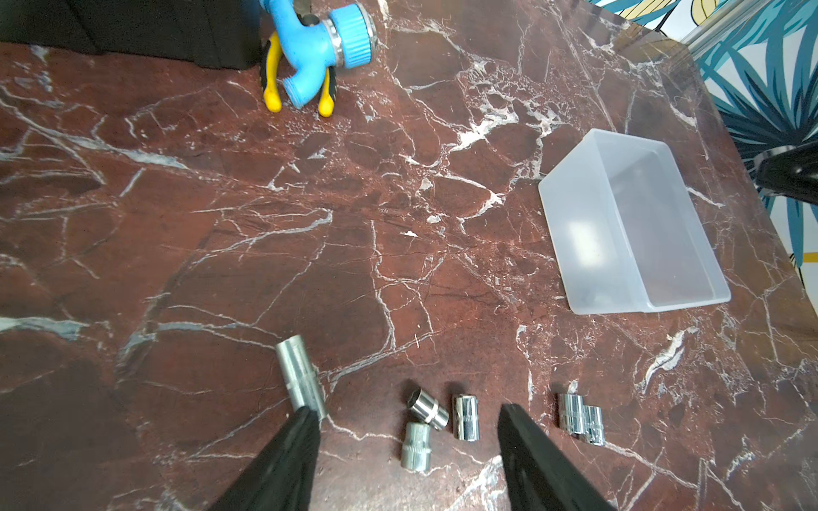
Prompt: From the camera's spot, on which side of the shiny chrome cylindrical socket seen at (305, 391) should I tell someone to look for the short socket seen at (464, 403), left or right?
Response: Right

Prompt: A horizontal scan of the image sees the short socket seen at (464, 403) before the shiny chrome cylindrical socket seen at (305, 391). At which edge, left or right, does the scan finish?
Response: Left

